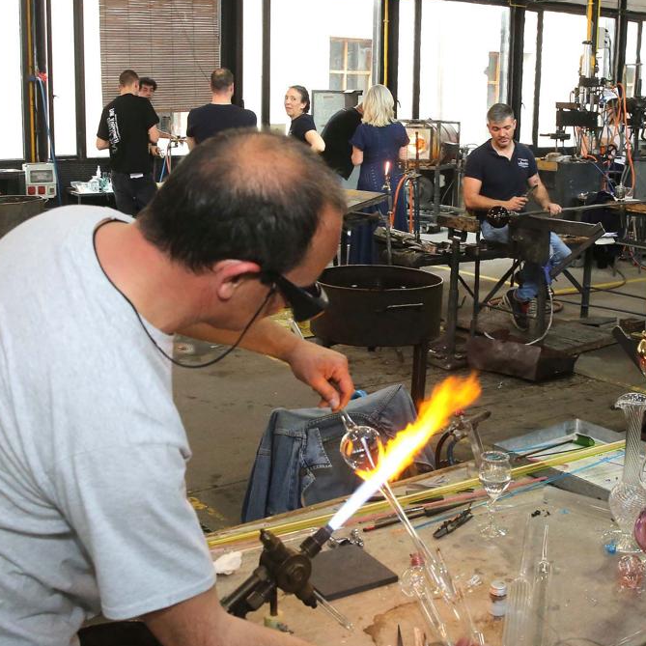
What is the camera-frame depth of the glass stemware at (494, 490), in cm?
224.8
